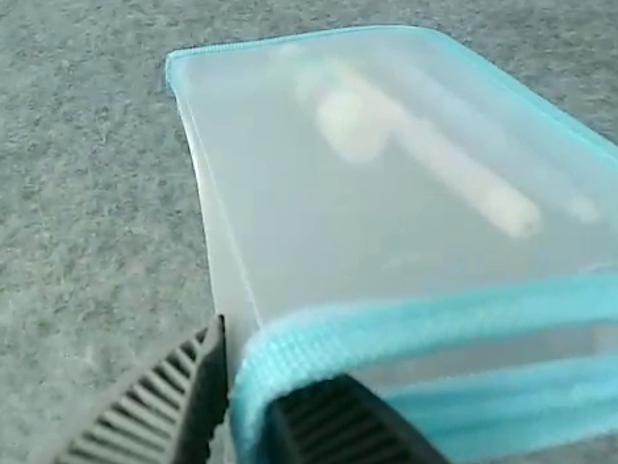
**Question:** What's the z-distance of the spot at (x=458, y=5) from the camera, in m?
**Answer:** about 0.308 metres

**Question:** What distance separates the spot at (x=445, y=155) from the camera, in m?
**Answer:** about 0.224 metres

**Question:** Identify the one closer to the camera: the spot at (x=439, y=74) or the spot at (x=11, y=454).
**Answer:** the spot at (x=11, y=454)

